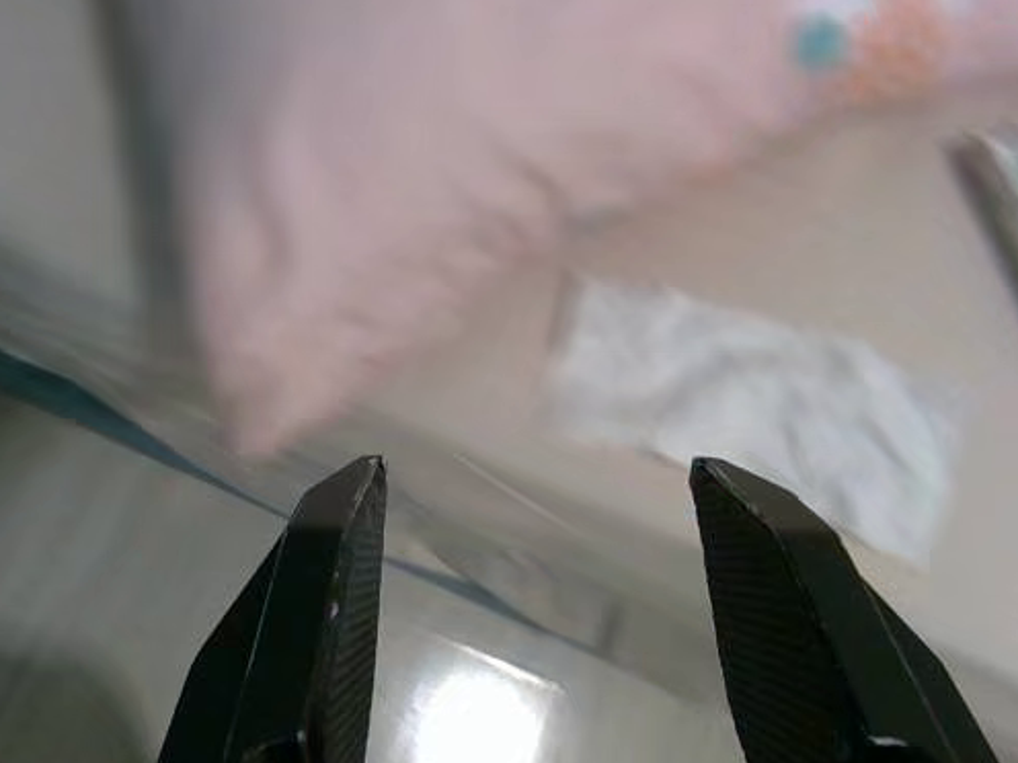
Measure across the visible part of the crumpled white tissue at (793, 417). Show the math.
True size ≈ 20.1 cm
Opposite edges: (556, 330), (953, 476)
Size in pixels = √((953 - 556)² + (476 - 330)²) = 423 px
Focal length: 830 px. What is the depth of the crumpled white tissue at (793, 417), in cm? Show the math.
Distance from the camera = focal length · true size / size in pixels = 830 · 20.1 / 423 = 39.4 cm
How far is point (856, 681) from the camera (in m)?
0.070
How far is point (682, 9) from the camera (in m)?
0.328
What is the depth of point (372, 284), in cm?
31.6
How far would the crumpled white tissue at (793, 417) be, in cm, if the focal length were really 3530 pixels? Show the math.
Distance from the camera = focal length · true size / size in pixels = 3530 · 20.1 / 423 = 167.7 cm
